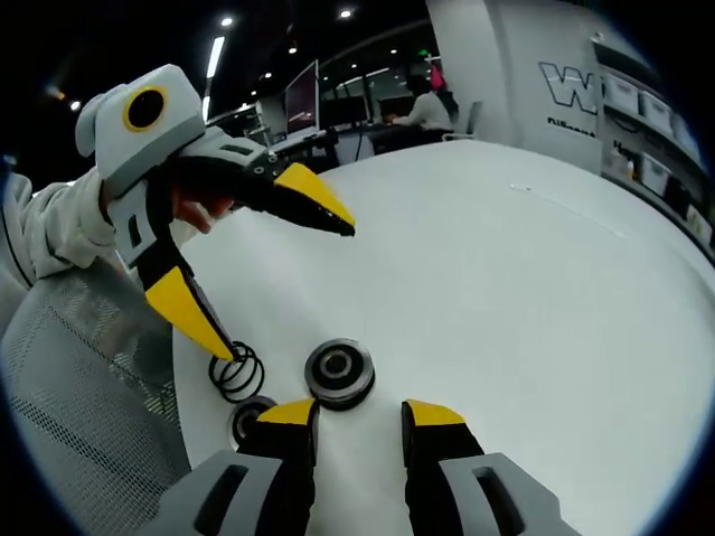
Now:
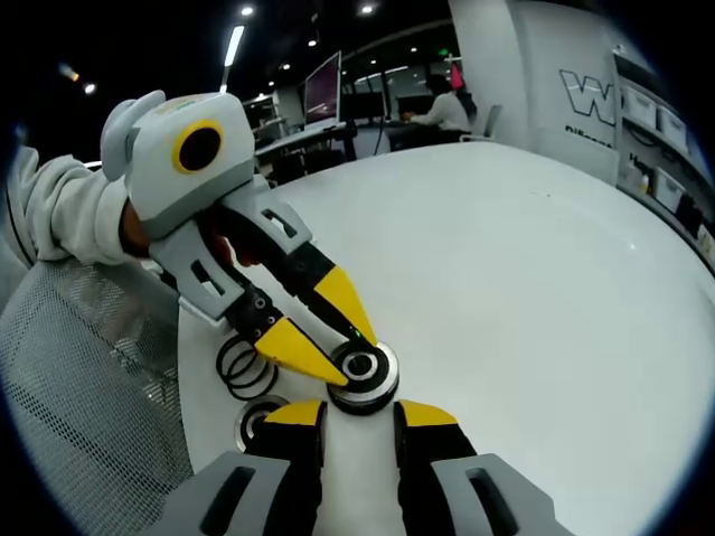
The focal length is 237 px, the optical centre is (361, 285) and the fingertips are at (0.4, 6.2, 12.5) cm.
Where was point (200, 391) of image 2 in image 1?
[194, 396]
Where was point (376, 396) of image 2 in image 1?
[351, 391]
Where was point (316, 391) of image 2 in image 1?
[301, 390]
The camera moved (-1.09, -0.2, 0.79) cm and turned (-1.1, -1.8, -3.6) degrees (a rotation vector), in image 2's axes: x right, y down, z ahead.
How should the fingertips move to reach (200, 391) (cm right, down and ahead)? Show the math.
In image 1: (194, 396)
Lens distortion: too large to triangulate
Depth by eye ≈ 13.8 cm
Right of the camera ≈ -12.3 cm
Down from the camera ≈ 8.1 cm
Offset = (right, down, depth) - fingertips = (-12.3, 8.1, 13.8) - (0.4, 6.2, 12.5) = (-12.7, 1.9, 1.3) cm
Between the fingers? no
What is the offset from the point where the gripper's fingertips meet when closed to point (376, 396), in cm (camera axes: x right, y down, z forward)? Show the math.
In image 1: (351, 391)
Lens distortion: too large to triangulate
Depth by eye ≈ 11.1 cm
Right of the camera ≈ 0.8 cm
Down from the camera ≈ 5.7 cm
Offset = (right, down, depth) - fingertips = (0.8, 5.7, 11.1) - (0.4, 6.2, 12.5) = (0.4, -0.5, -1.4) cm
Between the fingers? yes
